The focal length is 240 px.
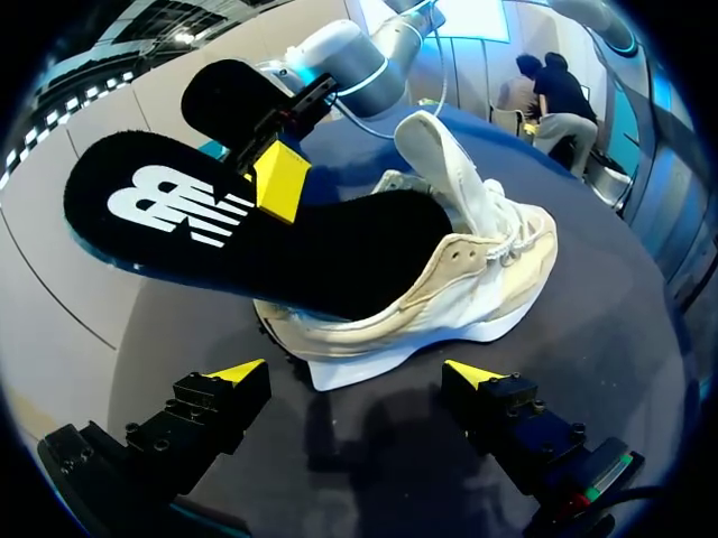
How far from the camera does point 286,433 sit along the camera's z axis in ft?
0.535

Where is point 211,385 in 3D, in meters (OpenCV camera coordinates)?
(-0.052, 0.039, 0.066)

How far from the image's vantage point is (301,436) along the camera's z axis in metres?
0.160

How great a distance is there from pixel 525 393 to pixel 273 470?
0.645ft

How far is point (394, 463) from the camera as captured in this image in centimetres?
13.4

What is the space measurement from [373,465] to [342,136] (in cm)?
72.4

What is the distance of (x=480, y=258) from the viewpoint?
0.125 meters

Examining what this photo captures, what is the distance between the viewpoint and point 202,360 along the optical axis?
223 millimetres

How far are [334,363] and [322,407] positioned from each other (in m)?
0.051

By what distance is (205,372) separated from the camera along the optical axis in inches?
8.36

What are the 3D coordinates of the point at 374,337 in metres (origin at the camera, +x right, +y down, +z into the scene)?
(0.010, 0.035, 0.129)

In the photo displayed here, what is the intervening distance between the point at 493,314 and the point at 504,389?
108mm

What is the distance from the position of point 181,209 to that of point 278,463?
199 millimetres

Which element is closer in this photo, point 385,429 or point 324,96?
point 324,96

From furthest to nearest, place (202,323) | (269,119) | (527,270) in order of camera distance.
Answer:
(202,323)
(527,270)
(269,119)

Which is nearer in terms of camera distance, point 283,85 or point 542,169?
point 283,85

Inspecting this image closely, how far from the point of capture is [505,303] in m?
0.156

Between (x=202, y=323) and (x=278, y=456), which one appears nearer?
(x=278, y=456)

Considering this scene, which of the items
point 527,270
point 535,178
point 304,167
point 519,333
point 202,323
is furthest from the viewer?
point 535,178

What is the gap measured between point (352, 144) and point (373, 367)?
1.786 feet

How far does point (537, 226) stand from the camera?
160 mm

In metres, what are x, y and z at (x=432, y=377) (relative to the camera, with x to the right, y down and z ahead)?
(0.062, 0.084, 0.174)

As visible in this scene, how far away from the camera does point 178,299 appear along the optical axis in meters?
0.301
